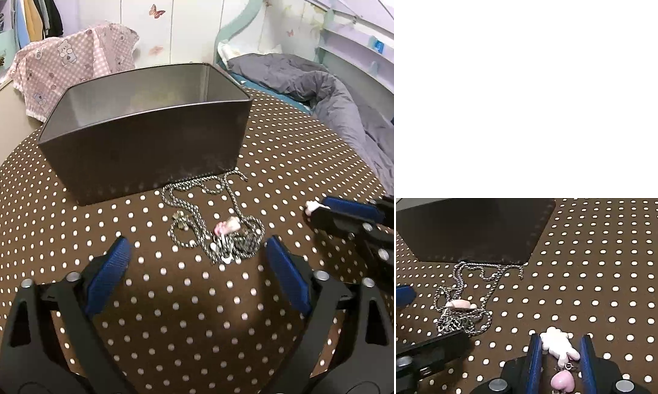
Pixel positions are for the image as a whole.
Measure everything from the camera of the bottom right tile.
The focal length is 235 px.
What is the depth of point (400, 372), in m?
0.084
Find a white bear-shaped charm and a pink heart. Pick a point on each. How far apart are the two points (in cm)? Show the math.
White bear-shaped charm: at (558, 343), depth ≈ 12.8 cm
Pink heart: at (562, 383), depth ≈ 11.3 cm
Offset across the image ≈ 1.8 cm
Depth offset = 12.8 − 11.3 = 1.5 cm
Distance = √(offset across the image² + depth offset²) = √(1.8² + 1.5²) = 2.3 cm
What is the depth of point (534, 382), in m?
0.085
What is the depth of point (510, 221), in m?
0.157
